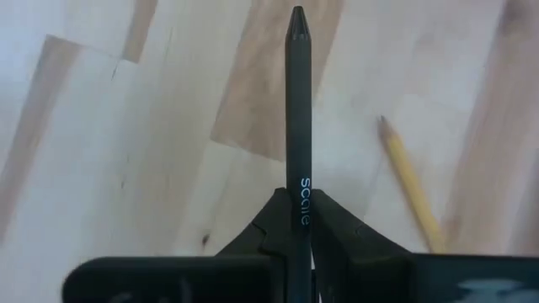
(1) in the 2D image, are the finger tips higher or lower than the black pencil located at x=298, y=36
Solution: lower
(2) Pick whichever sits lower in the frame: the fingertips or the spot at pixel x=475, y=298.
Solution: the spot at pixel x=475, y=298
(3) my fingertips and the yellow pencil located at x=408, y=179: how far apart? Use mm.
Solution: 75
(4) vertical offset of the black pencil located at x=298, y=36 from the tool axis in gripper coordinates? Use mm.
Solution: up: 61
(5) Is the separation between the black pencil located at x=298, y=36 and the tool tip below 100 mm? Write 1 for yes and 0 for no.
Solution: 1
